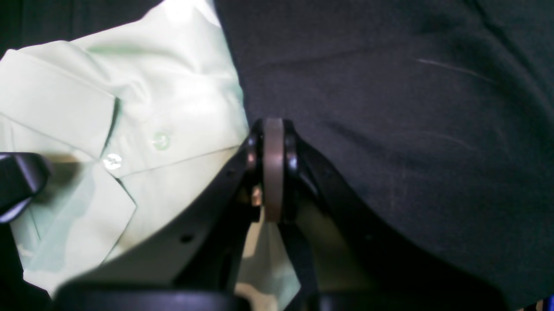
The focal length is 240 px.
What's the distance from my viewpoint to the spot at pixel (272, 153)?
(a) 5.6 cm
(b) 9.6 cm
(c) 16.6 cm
b
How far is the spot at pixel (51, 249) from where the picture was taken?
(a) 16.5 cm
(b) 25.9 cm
a
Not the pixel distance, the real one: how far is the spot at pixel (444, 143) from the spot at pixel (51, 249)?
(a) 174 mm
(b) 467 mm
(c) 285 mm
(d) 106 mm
c
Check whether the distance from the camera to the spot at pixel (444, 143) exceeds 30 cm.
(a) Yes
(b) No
b
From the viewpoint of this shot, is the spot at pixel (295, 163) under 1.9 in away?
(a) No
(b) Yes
a
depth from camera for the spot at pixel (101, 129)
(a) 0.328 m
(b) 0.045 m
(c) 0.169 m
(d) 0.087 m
c
